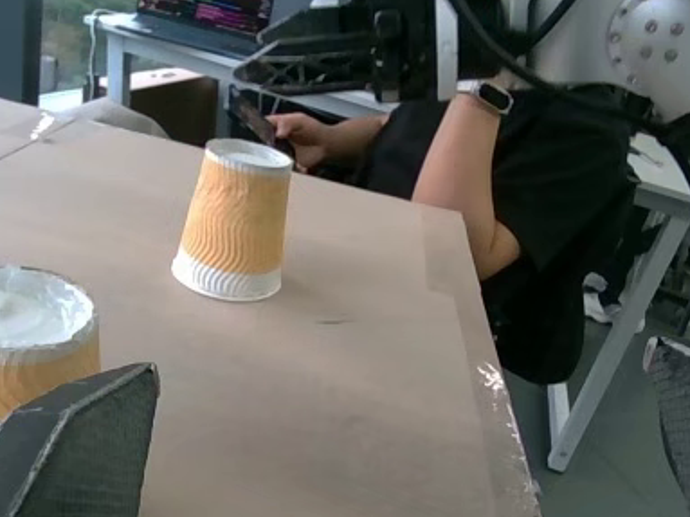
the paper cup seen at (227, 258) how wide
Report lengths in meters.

0.057

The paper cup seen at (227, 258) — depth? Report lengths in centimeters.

42.5

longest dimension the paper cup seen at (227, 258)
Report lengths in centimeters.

9.6

